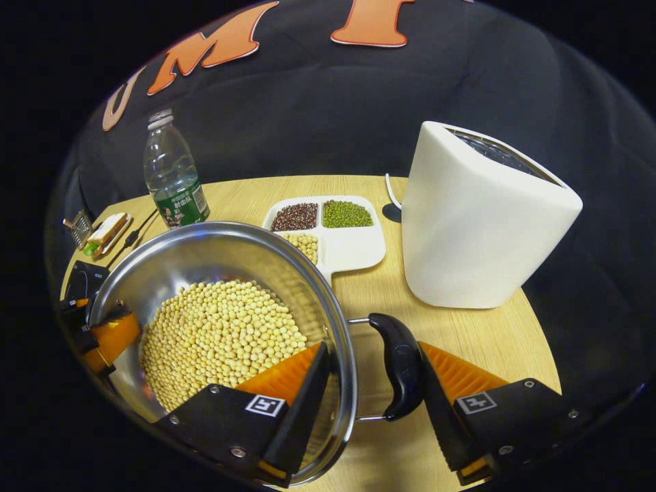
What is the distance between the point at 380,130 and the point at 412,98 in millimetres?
116

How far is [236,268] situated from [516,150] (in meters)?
0.356

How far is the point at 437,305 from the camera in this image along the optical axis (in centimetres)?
18.2

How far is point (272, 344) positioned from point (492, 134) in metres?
0.630

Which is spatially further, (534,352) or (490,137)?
(490,137)

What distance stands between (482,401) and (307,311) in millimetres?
134

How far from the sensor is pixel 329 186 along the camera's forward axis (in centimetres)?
40.3

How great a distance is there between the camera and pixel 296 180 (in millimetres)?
428

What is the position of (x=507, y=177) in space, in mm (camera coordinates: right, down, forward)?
(104, -49, 92)

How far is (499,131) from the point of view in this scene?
1.120 ft

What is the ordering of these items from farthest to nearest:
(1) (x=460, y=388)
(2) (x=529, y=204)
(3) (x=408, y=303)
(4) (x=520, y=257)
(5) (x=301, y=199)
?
1. (5) (x=301, y=199)
2. (3) (x=408, y=303)
3. (4) (x=520, y=257)
4. (2) (x=529, y=204)
5. (1) (x=460, y=388)

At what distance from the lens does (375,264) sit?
22.7 centimetres

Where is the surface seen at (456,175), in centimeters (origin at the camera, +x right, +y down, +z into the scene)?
(8.0, -5.2, 11.6)

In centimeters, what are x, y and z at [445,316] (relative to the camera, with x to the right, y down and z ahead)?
(11.5, 8.1, 18.4)

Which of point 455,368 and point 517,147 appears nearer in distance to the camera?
point 455,368

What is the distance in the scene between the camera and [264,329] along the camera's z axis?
0.172 meters

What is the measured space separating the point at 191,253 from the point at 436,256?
234mm

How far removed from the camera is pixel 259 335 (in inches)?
6.62

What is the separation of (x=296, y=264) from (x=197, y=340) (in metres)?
0.134

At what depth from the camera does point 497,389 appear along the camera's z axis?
48mm

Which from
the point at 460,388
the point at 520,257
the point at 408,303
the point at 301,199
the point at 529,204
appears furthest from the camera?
the point at 301,199

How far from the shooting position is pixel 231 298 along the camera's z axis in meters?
0.198
